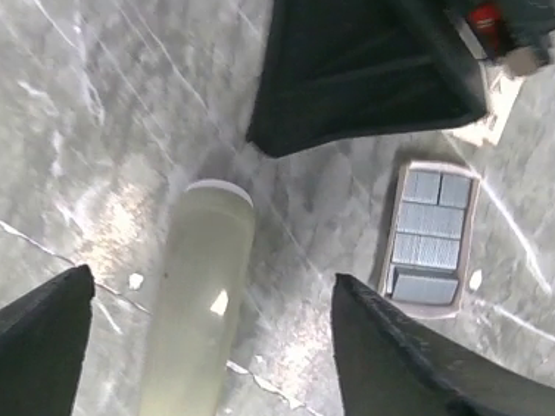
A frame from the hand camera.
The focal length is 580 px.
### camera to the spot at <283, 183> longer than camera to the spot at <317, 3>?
Yes.

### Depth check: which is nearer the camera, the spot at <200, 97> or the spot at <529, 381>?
Pretty sure it's the spot at <529, 381>.

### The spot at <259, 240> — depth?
That's 23.9 centimeters.

